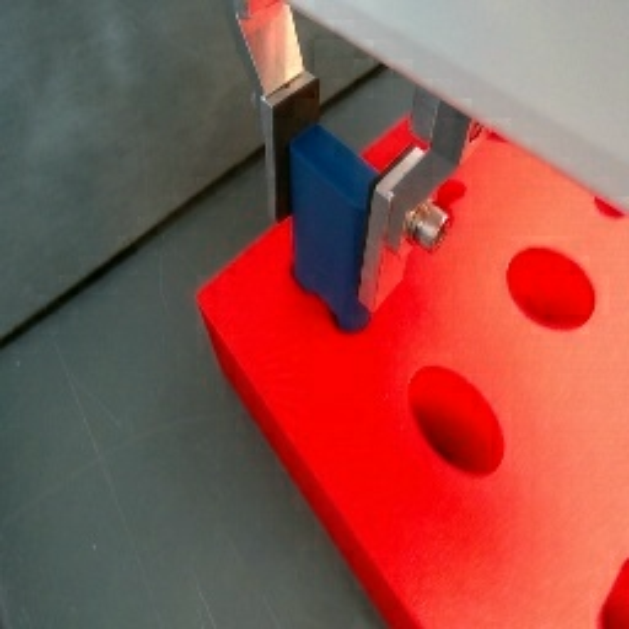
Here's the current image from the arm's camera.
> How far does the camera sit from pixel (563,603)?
4.5 in
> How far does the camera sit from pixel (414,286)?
6.8 in
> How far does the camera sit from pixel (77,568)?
6.8 in
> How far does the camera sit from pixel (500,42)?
2.5 in
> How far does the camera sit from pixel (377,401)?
5.8 in
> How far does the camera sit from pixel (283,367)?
6.2 in
